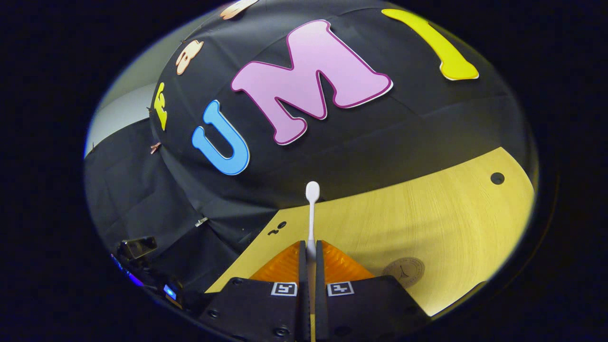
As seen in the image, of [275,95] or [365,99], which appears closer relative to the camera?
[365,99]

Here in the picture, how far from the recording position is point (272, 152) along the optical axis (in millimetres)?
476

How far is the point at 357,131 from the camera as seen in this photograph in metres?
0.348

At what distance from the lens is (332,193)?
0.534 meters

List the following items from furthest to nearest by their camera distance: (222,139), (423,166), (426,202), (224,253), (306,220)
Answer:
1. (224,253)
2. (306,220)
3. (222,139)
4. (423,166)
5. (426,202)

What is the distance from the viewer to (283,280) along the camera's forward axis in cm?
7.4

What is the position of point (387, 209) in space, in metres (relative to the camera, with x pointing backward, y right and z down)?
(-0.383, 0.238, 0.112)

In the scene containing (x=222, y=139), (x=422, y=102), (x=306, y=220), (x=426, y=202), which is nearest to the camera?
(x=422, y=102)

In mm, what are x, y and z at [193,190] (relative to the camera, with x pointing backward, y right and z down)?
(-798, -730, 111)

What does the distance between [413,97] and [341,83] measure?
174 millimetres

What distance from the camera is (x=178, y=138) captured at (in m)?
0.590

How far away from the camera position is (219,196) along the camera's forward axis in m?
0.794

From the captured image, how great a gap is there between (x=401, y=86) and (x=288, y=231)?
26.06 inches

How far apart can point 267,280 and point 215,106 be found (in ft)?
1.876

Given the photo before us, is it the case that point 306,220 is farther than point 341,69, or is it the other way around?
point 306,220

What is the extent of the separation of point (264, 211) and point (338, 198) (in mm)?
434

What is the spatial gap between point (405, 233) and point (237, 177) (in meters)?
0.643

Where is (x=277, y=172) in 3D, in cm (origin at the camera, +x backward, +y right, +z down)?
(-52.8, -9.5, -1.2)

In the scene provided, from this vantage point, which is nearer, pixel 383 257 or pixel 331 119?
pixel 383 257

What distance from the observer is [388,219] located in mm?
350

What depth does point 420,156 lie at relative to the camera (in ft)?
1.077

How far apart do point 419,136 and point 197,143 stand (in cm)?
83.2

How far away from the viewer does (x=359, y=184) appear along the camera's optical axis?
47.1 centimetres
